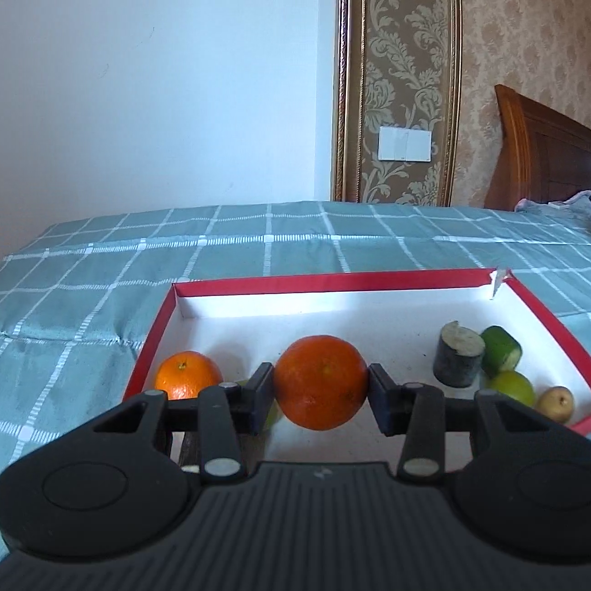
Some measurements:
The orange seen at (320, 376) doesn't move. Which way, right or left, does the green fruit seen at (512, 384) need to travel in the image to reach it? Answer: Left
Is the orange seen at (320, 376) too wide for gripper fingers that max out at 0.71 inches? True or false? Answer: True
